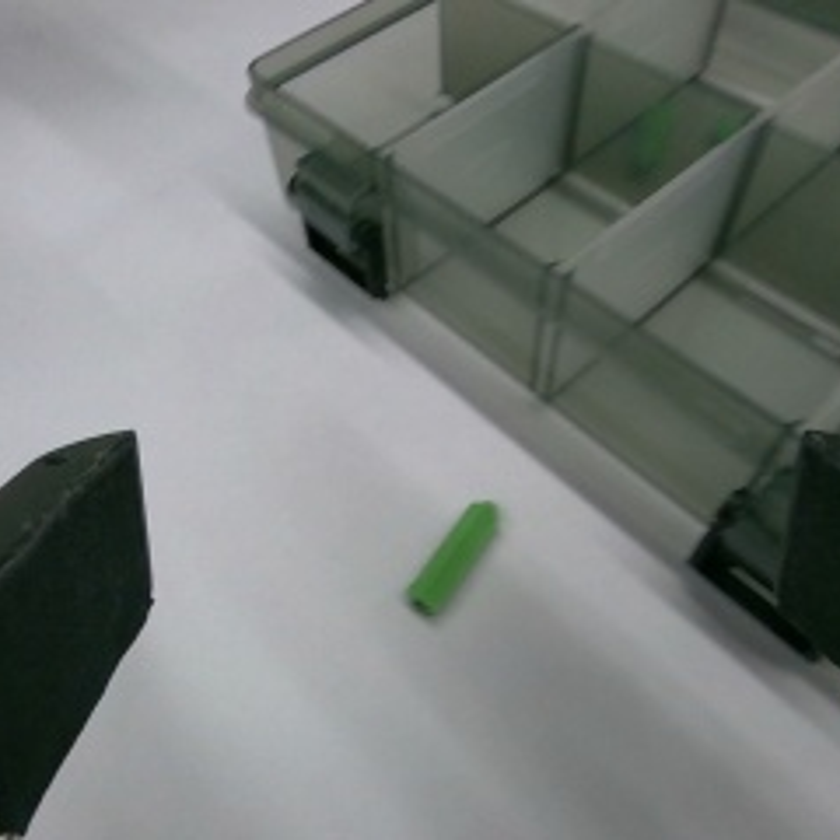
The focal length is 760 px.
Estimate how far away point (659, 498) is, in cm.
15.4
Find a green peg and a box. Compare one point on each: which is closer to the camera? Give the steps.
Green peg: at (453, 561), depth: about 14.6 cm
Box: at (705, 225), depth: about 17.0 cm
Compare the depths: 14.6 < 17.0
Closer: green peg
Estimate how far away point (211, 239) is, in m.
0.207
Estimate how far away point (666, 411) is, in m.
0.132
